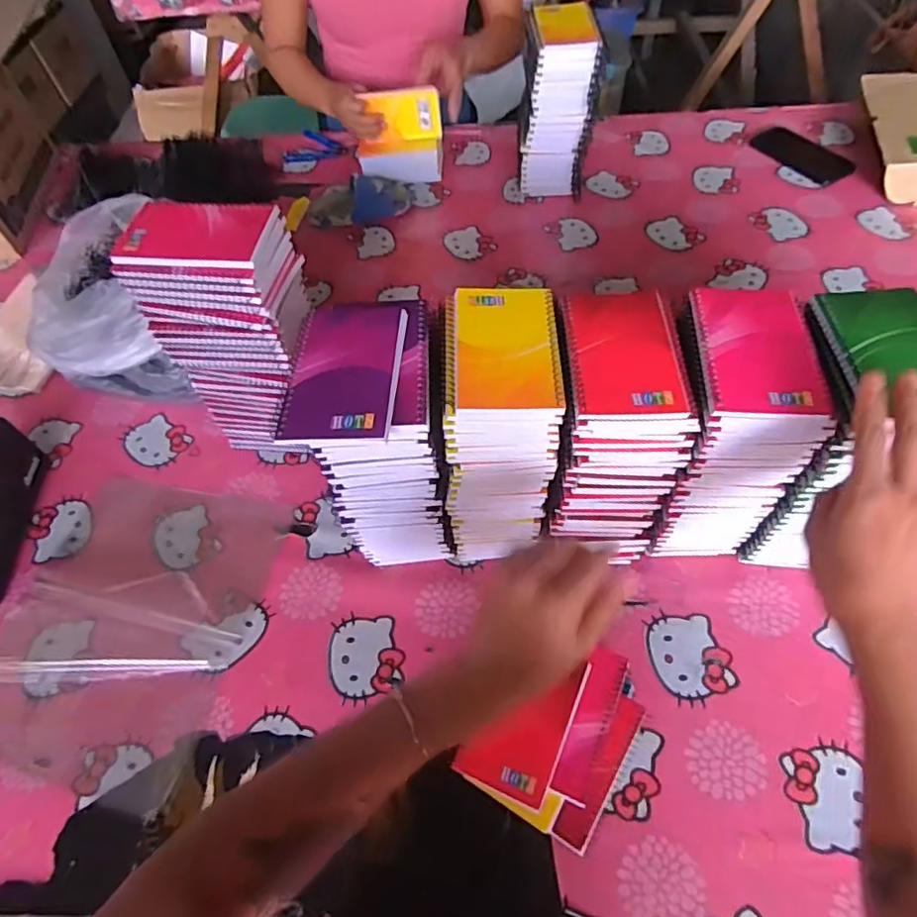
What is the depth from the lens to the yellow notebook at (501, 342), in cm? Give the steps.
Edges: (508, 288), (508, 409)
Real span parallel to the image plane ≈ 9.6 cm
Apparent span = 409 - 288 = 121 px
Focal length ≈ 600 px
Distance from the camera = focal length * real span / apparent span = 600 * 9.6 / 121 = 47.6 cm
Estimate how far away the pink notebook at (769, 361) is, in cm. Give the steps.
Edges: (689, 294), (830, 417)
Real span parallel to the image plane ≈ 14.4 cm
Apparent span = sqrt((830 - 689)^2 + (417 - 294)^2) = 187 px
Distance from the camera = focal length * real span / apparent span = 600 * 14.4 / 187 = 46.2 cm
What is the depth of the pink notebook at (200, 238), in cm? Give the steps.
Edges: (120, 234), (290, 238)
Real span parallel to the image plane ≈ 15.1 cm
Apparent span = sqrt((290 - 120)^2 + (238 - 234)^2) = 170 px
Distance from the camera = focal length * real span / apparent span = 600 * 15.1 / 170 = 53.3 cm
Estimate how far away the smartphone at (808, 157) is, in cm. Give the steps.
Edges: (756, 133), (845, 178)
Real span parallel to the image plane ≈ 16.8 cm
Apparent span = sqrt((845 - 756)^2 + (178 - 133)^2) = 100 px
Distance from the camera = focal length * real span / apparent span = 600 * 16.8 / 100 = 100.8 cm
